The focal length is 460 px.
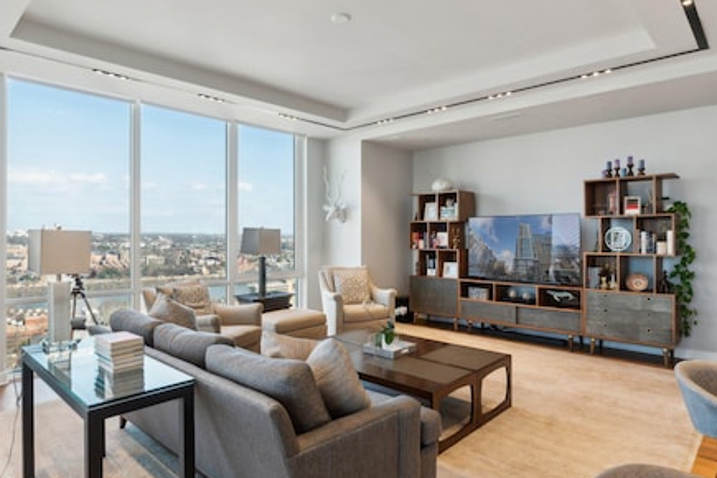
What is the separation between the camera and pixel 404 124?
585cm

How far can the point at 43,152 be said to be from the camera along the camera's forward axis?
4.49 m

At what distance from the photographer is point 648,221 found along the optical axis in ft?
16.9

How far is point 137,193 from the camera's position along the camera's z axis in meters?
5.09

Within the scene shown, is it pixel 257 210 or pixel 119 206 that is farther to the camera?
pixel 257 210

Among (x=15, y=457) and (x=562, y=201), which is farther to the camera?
(x=562, y=201)

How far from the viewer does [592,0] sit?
315cm

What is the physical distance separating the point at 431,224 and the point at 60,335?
527 centimetres

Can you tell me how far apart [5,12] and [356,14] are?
7.66ft

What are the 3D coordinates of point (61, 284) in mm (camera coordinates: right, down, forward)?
(-1712, 260, 2652)

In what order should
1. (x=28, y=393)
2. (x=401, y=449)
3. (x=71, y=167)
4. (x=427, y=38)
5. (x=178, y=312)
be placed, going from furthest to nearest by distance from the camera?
(x=71, y=167) → (x=427, y=38) → (x=178, y=312) → (x=28, y=393) → (x=401, y=449)

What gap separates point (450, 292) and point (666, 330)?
102 inches

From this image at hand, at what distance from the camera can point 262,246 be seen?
17.6ft

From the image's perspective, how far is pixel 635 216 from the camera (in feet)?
16.4

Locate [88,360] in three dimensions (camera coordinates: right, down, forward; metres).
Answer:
(-1.39, 0.62, 2.37)

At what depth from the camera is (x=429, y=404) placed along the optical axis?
2.91m

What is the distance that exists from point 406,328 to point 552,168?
2912mm

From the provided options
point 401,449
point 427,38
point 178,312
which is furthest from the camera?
point 427,38

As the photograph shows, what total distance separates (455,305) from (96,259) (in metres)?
4.49

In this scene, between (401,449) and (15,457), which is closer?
(401,449)

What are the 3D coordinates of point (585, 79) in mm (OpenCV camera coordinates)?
(2147, -1504, 4311)

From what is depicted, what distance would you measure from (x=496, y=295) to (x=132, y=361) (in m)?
4.88

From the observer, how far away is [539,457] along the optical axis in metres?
2.82
